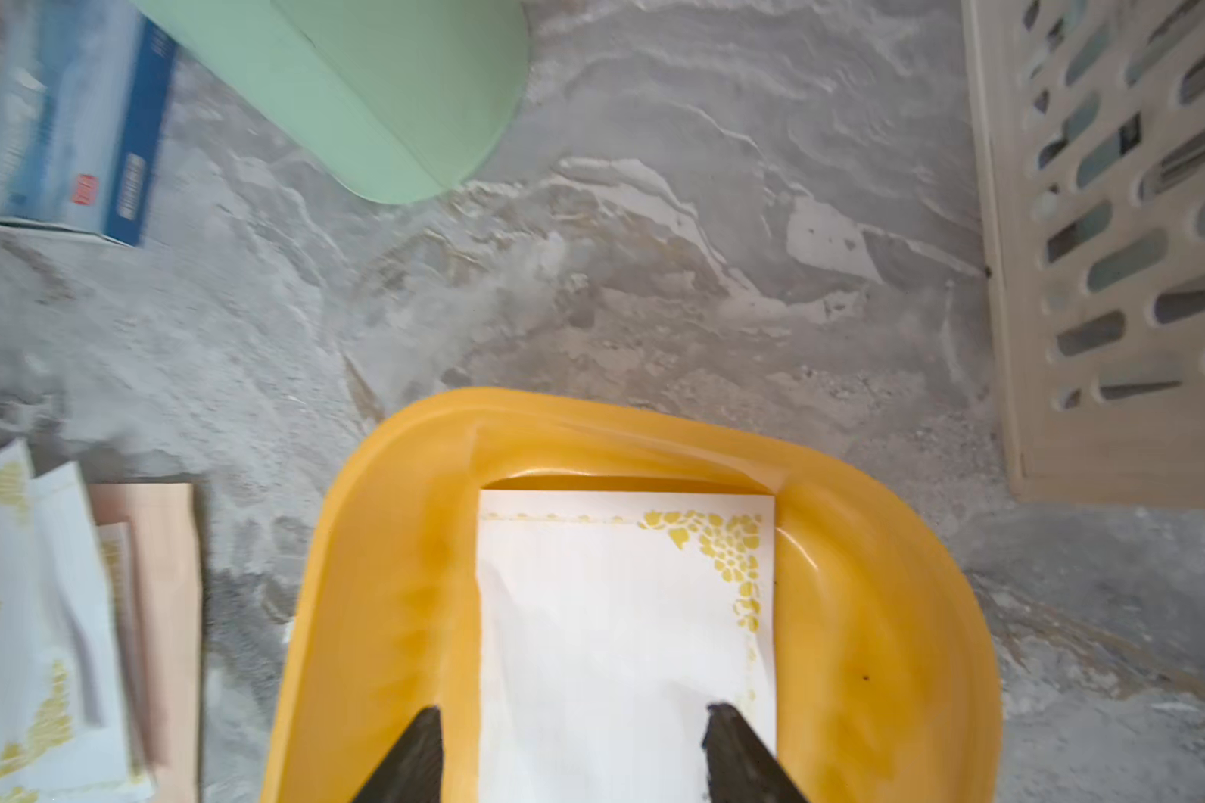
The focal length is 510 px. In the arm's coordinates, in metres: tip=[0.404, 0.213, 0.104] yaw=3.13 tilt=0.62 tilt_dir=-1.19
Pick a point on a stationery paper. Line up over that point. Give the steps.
Stationery paper: at (627, 584)
Spot straight below the gripper: (644, 636)
Gap right in the image ≈ -0.005 m
Gap up in the image ≈ 0.015 m
Image right, in the arm's axes = (cos(yaw), sin(yaw)) = (cos(3.13), sin(3.13)) = (-1.000, 0.012)
Image up, in the arm's axes = (-sin(yaw), cos(yaw)) = (-0.012, -1.000)
Move = gap right · image right + gap up · image up = -0.005 · (-1.000, 0.012) + 0.015 · (-0.012, -1.000) = (0.005, -0.015) m
New position = tip + move = (0.404, 0.213) + (0.005, -0.015) = (0.409, 0.198) m
Length of the move = √(0.005² + (-0.015)²) = 0.016 m
Lined up before moving (within 0.02 m)? 0.016 < 0.02, so yes
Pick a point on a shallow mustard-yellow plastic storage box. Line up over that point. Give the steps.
Shallow mustard-yellow plastic storage box: at (889, 714)
Spot straight below the gripper: (644, 636)
Gap right in the image ≈ 0.067 m
Gap up in the image ≈ -0.009 m
Image right, in the arm's axes = (cos(yaw), sin(yaw)) = (cos(3.13), sin(3.13)) = (-1.000, 0.012)
Image up, in the arm's axes = (-sin(yaw), cos(yaw)) = (-0.012, -1.000)
Move = gap right · image right + gap up · image up = 0.067 · (-1.000, 0.012) + (-0.009) · (-0.012, -1.000) = (-0.067, 0.010) m
New position = tip + move = (0.404, 0.213) + (-0.067, 0.010) = (0.337, 0.223) m
Length of the move = √((-0.067)² + 0.010²) = 0.068 m
Lined up before moving (within 0.02 m)? 0.068 ≥ 0.02, so no
